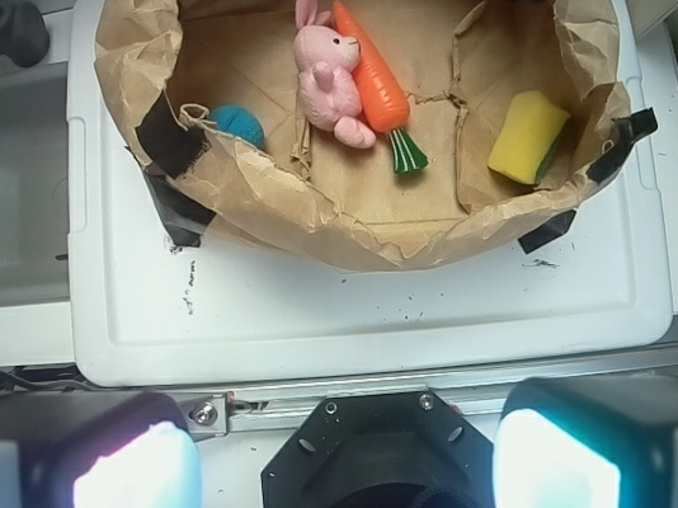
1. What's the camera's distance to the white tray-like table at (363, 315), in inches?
11.0
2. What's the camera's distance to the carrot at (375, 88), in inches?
10.6
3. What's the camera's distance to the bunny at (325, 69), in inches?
9.4
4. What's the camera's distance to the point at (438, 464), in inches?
8.8
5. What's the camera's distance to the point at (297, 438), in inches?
10.2
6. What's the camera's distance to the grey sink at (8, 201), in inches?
13.6
